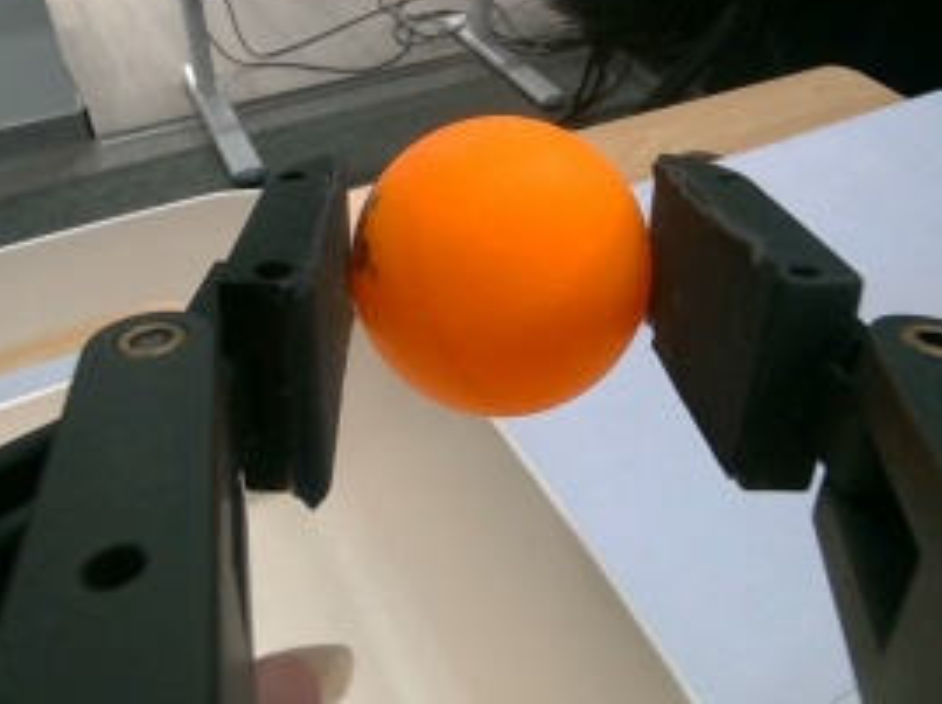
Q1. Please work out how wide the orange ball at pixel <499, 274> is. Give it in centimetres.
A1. I'd put it at 4.4cm.

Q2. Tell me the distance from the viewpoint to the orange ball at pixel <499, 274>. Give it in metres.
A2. I'd estimate 0.105m.

